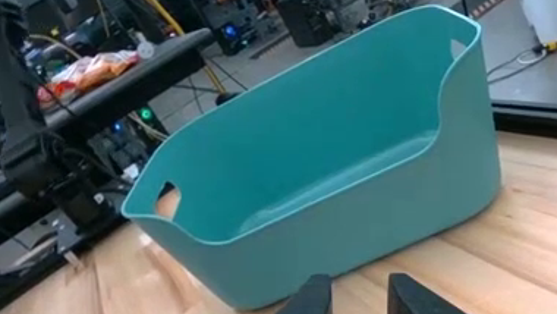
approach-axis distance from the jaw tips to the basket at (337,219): 211 mm
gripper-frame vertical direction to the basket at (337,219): down
